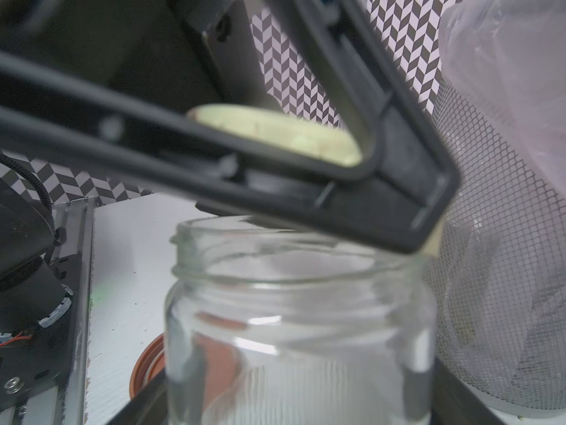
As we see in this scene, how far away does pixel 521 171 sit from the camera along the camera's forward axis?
5.28 inches

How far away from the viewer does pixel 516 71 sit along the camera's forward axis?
12.3 centimetres

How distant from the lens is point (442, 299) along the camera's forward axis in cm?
18.6

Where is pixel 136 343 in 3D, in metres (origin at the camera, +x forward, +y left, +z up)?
(0.243, 0.155, -0.129)

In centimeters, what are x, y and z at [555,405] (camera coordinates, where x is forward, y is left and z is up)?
(19.1, -21.7, -14.4)

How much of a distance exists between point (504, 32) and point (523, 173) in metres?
0.067

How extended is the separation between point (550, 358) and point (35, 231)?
0.436 meters

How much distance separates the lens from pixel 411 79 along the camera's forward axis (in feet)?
1.875

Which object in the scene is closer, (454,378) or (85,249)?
(454,378)

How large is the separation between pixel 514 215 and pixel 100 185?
0.609 meters

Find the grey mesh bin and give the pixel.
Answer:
(516, 257)

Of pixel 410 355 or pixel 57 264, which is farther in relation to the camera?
pixel 57 264

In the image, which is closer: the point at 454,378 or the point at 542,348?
the point at 454,378

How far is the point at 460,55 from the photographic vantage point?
14.6 centimetres

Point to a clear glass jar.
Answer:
(295,312)

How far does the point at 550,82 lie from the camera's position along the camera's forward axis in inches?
4.50

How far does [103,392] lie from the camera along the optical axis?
0.207 metres

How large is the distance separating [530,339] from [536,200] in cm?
9.0

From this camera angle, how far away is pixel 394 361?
0.065 metres

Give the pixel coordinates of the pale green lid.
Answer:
[277, 132]
